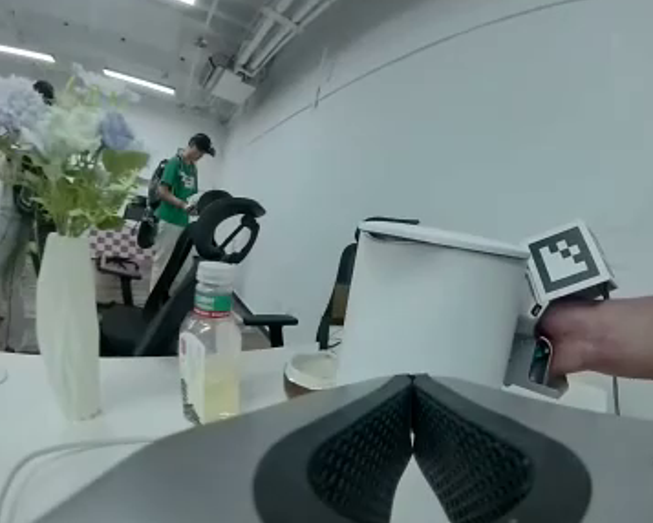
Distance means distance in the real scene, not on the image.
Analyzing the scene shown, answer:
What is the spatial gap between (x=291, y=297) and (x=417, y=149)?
1.511 m

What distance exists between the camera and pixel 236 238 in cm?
387.4

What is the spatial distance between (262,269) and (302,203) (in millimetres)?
973

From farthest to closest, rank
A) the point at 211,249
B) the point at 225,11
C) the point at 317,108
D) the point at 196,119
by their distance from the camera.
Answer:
1. the point at 196,119
2. the point at 225,11
3. the point at 317,108
4. the point at 211,249

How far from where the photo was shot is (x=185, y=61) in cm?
397.2

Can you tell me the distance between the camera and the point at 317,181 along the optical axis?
2.075 metres

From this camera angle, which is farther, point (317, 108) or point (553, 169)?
point (317, 108)

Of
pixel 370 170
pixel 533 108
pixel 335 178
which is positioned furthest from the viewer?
pixel 335 178

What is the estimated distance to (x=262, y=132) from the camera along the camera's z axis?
3.537 m

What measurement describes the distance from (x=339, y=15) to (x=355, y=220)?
2320 millimetres

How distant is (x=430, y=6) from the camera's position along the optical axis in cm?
121.5

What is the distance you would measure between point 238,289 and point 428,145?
10.073 feet

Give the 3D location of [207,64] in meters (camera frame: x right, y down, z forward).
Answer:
(-1.855, -2.703, 3.467)

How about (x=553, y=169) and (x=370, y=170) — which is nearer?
(x=553, y=169)

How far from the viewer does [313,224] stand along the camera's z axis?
2062 millimetres

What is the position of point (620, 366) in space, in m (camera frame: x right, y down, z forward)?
(0.234, 0.098, 0.140)

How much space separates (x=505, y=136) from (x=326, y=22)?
9.103ft

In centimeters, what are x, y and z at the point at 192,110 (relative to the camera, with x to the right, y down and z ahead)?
(-286.7, -295.6, 523.6)

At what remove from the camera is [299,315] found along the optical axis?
7.050 ft

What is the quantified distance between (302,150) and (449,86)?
4.954 feet

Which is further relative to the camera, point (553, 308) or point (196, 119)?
point (196, 119)

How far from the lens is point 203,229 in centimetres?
59.2

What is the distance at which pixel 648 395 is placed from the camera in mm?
400
